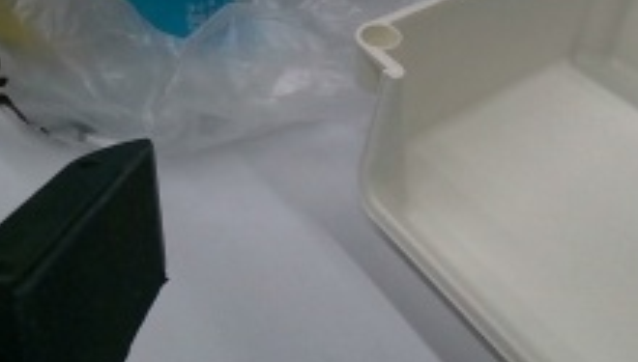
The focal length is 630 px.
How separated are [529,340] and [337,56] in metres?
0.154

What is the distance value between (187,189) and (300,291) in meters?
0.077

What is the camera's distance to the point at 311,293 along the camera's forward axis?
0.270 meters

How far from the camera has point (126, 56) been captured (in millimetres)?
286

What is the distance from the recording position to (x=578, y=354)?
250mm

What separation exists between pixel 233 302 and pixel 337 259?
4.8cm

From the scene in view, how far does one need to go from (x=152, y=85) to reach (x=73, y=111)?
0.138ft

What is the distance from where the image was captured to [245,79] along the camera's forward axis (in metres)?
0.293

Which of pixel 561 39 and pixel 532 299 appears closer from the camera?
pixel 532 299

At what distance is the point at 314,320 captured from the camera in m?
0.262

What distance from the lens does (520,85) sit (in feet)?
1.142

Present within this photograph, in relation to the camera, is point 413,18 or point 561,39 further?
point 561,39

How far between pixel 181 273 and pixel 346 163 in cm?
9.6

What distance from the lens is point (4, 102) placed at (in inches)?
12.23

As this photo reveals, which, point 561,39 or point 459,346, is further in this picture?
point 561,39

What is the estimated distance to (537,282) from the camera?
0.271 m

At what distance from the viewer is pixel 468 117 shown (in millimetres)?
334

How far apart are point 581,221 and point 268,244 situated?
146mm

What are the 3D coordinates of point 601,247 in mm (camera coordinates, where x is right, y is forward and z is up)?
(129, 282, -30)

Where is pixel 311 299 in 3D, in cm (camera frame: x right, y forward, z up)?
(-0.2, 26.9, -4.9)

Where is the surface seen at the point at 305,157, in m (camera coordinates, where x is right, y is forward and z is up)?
(-0.006, 0.319, 0.012)
